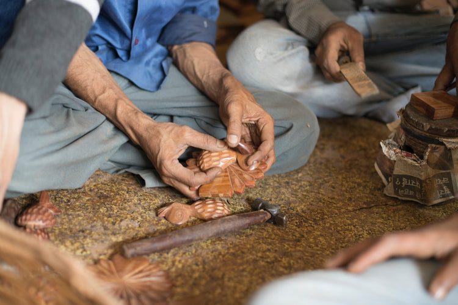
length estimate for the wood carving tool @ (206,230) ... 30.3cm
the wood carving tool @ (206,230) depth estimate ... 108.5cm
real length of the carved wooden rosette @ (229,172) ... 15.7cm
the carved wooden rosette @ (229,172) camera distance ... 119.0cm
